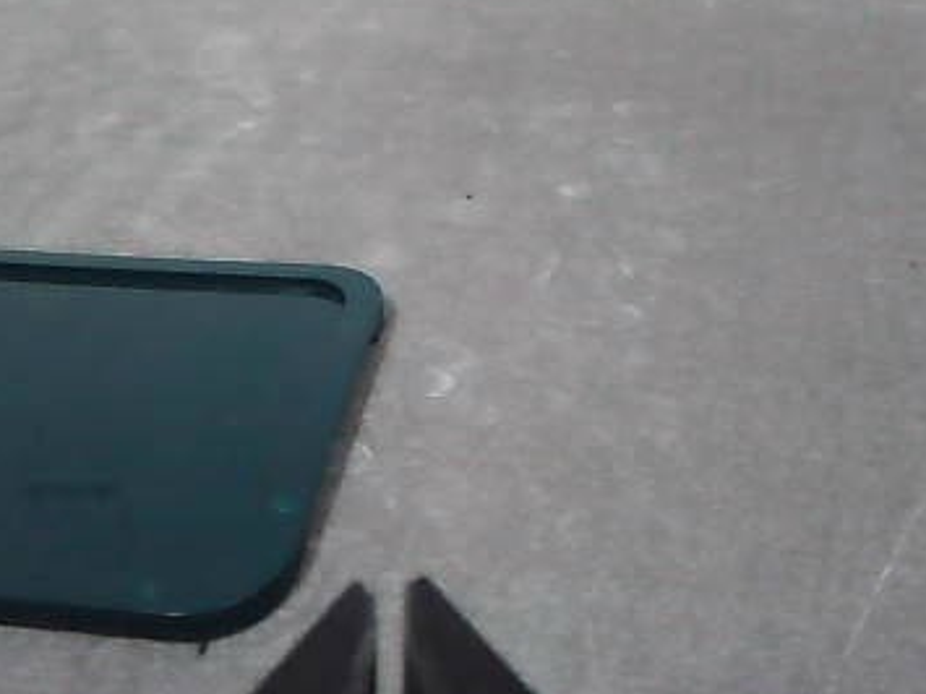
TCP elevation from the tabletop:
117 mm
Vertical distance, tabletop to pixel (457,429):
0 mm
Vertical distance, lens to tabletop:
209 mm
